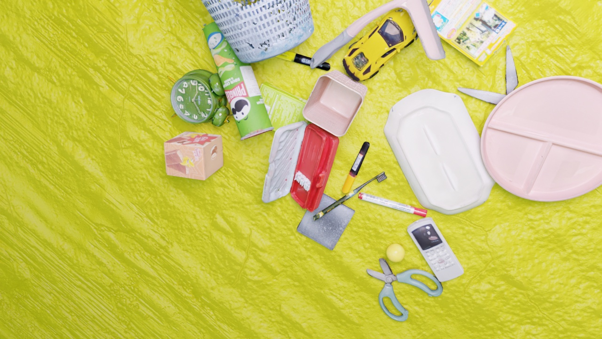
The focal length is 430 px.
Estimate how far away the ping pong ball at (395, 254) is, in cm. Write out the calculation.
Edge pixels: (385, 252), (405, 252)
Real span parallel to the image plane ≈ 4.2 cm
Span in pixels = 405 - 385 = 20 px
Distance from the camera = focal length · real span / span in pixels = 430 · 4.2 / 20 = 90.3 cm
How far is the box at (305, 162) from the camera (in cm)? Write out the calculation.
Edge pixels: (315, 125), (293, 199)
Real span parallel to the image plane ≈ 15.7 cm
Span in pixels = √((315 - 293)² + (199 - 125)²) = 77 px
Distance from the camera = focal length · real span / span in pixels = 430 · 15.7 / 77 = 87.7 cm
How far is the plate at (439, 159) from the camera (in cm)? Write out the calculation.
Edge pixels: (412, 93), (470, 209)
Real span parallel to the image plane ≈ 25.2 cm
Span in pixels = √((470 - 412)² + (209 - 93)²) = 130 px
Distance from the camera = focal length · real span / span in pixels = 430 · 25.2 / 130 = 83.4 cm
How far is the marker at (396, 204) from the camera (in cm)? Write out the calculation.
Edge pixels: (358, 195), (426, 213)
Real span parallel to the image plane ≈ 14.9 cm
Span in pixels = √((426 - 358)² + (213 - 195)²) = 70 px
Distance from the camera = focal length · real span / span in pixels = 430 · 14.9 / 70 = 91.5 cm
